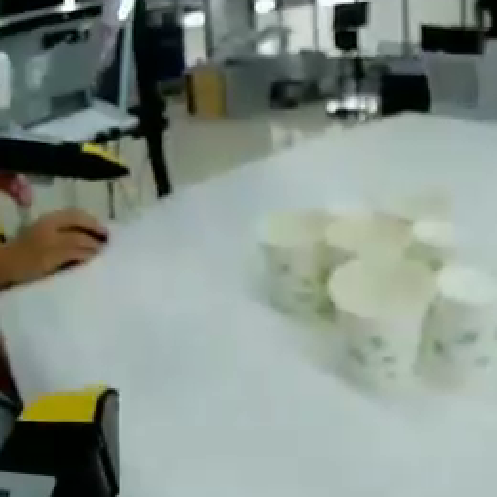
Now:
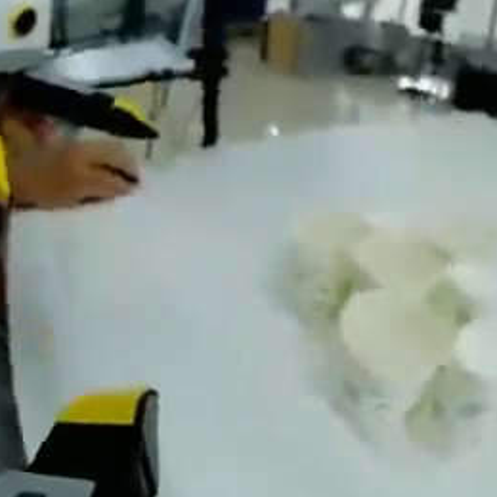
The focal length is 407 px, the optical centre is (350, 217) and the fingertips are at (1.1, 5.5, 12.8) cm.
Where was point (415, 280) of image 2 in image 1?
[387, 244]
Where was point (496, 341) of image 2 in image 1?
[473, 273]
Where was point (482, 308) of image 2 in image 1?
[454, 255]
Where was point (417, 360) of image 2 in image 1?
[409, 305]
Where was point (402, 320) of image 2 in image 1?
[385, 276]
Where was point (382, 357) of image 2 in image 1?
[375, 308]
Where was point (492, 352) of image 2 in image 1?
[474, 283]
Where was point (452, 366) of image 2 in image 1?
[440, 302]
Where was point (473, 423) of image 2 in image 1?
[473, 349]
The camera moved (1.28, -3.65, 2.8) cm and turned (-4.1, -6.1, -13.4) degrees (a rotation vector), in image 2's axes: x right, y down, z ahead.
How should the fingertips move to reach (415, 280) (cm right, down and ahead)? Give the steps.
Match in image 1: (387, 244)
Lens distortion: small
With the camera's turn undone = (387, 244) rotated by (4.1, 6.1, 13.4) degrees = (427, 228)
Parallax in y = 228 - 280 = -52 px
Pixels from centre = 228 - 217 = 11 px
Depth = (focal length * move down - pixels from centre * move ahead) / parallax = (407 * (-3.65) - 11 * 2.8) / (-52) = (-1485.55 - 30.8) / (-52) = -1516.35 / (-52) = 29.2 cm
Right of the camera = (x - centre x) * depth / focal length = (415 - 350) * 29.2 / 407 = 4.7 cm
Down from the camera = (y - centre y) * depth / focal length = (280 - 217) * 29.2 / 407 = 4.5 cm
Offset = (right, down, depth) - fingertips = (4.7, 4.5, 29.2) - (1.1, 5.5, 12.8) = (3.6, -1.0, 16.4) cm
Would the fingertips close on that exact spot? no
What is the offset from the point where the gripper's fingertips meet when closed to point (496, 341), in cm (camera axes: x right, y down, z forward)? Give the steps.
Match in image 1: (473, 273)
Lens distortion: too large to triangulate
Estimated depth ~ 24.2 cm
Right of the camera ~ 9.4 cm
Down from the camera ~ 8.0 cm
Offset = (right, down, depth) - fingertips = (9.4, 8.0, 24.2) - (1.1, 5.5, 12.8) = (8.3, 2.5, 11.4) cm
Would the fingertips close on that exact spot? no
